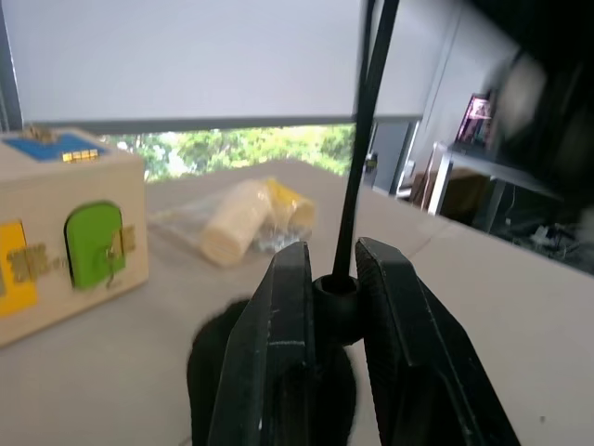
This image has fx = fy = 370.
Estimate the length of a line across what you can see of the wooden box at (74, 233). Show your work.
Physical size ≈ 15.0 cm
Edge pixels: (74, 130), (74, 314)
Size in the image = 314 - 130 = 184 px
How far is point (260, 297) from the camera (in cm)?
7.4
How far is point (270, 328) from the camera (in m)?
0.06
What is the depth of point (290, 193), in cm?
43.9
